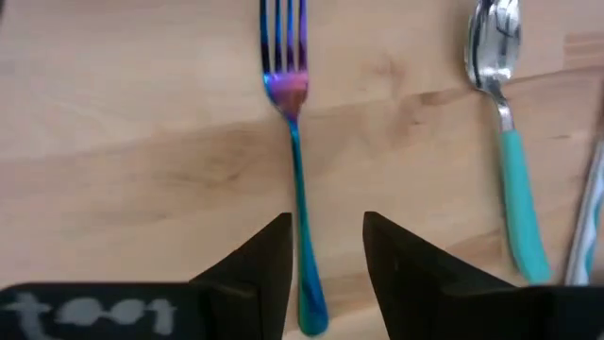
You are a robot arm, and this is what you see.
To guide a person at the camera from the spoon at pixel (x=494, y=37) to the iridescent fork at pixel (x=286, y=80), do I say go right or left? left
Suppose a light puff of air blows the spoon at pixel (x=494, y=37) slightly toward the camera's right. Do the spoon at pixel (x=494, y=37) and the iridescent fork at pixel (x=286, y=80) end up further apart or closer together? further apart
